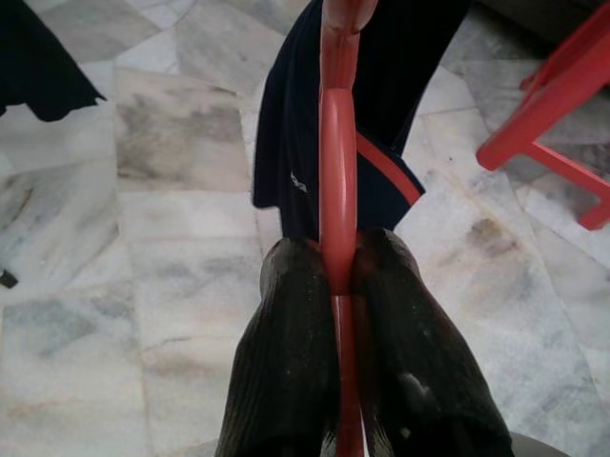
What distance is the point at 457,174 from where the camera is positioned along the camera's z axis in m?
0.926

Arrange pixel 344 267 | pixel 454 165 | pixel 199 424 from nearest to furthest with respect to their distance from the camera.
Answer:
pixel 344 267 → pixel 199 424 → pixel 454 165

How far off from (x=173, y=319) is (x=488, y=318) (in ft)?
2.167

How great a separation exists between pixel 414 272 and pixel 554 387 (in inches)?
36.22

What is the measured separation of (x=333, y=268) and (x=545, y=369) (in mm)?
909

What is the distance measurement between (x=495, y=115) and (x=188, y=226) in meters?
0.805

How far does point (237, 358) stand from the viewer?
0.063 meters

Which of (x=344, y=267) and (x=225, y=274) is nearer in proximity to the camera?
(x=344, y=267)

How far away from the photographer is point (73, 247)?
80.9cm

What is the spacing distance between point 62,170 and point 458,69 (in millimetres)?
1007

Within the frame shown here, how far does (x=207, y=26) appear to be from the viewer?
1.015m

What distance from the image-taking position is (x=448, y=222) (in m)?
0.888

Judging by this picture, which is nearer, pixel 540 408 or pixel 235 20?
pixel 540 408

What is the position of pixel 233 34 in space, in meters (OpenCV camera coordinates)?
(-0.195, -0.515, 1.010)

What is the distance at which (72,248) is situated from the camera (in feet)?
2.649

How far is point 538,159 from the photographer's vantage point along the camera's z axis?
2.782 ft

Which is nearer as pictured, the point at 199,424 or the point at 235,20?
the point at 199,424

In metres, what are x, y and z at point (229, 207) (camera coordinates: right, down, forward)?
(-0.175, -0.051, 0.859)

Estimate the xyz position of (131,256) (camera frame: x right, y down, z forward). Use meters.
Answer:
(-0.372, 0.056, 0.809)

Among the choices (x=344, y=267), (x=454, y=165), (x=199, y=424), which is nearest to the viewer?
(x=344, y=267)

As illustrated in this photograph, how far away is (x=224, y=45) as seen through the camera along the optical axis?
99.7cm

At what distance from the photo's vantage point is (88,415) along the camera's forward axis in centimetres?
71.5

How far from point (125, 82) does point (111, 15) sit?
225mm
